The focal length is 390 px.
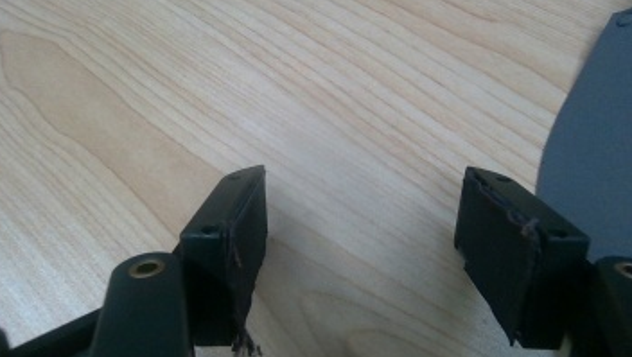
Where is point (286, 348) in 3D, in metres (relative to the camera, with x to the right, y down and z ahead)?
(-0.007, 0.042, 0.097)

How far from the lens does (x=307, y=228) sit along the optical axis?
0.368 ft

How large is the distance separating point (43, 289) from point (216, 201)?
6.5cm

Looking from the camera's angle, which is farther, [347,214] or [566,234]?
[347,214]

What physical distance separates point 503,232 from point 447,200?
4.2cm

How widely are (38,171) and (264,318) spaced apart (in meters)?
0.086

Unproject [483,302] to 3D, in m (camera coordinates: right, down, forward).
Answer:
(0.044, 0.033, 0.101)

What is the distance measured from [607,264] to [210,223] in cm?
6.7

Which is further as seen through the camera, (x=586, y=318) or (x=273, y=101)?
(x=273, y=101)

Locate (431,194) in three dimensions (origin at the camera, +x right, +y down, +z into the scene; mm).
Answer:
(35, 5, 117)

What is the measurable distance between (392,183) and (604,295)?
66 millimetres

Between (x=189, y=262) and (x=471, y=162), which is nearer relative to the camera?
(x=189, y=262)

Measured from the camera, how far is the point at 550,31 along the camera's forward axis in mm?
151

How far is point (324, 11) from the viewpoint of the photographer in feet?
0.522

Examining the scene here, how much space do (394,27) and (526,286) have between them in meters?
0.117

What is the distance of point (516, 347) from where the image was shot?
96 mm

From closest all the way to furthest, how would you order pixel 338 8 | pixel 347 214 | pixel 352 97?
1. pixel 347 214
2. pixel 352 97
3. pixel 338 8

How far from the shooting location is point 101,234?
0.370ft

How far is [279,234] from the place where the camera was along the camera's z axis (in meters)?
0.112

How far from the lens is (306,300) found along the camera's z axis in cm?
10.2

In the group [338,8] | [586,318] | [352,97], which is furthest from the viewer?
[338,8]

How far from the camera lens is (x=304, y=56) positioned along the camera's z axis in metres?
0.147

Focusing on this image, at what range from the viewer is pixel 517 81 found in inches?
5.44
